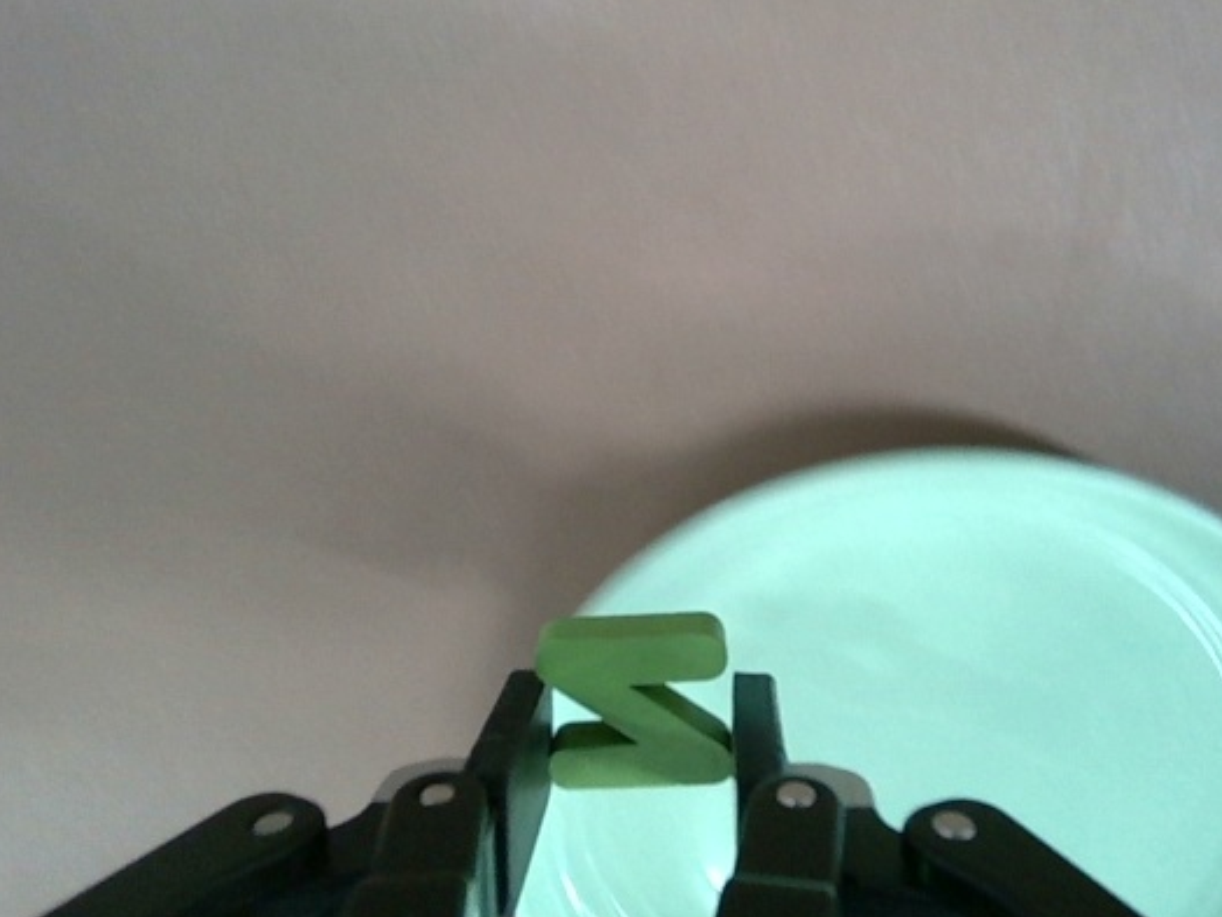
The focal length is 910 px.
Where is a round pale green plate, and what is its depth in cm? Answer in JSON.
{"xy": [1038, 638], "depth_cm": 20.8}
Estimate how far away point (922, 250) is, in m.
0.189
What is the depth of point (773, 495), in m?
0.179
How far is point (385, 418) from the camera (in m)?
0.208
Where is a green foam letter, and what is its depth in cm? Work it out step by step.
Location: (612, 663)
Endpoints: (630, 617), (637, 785)
Size in pixels = √((637 − 630)² + (785 − 617)²) = 168 px
True size ≈ 3.0 cm
Depth = focal length × true size ÷ size in pixels = 910 × 3.0 ÷ 168 = 16.2 cm
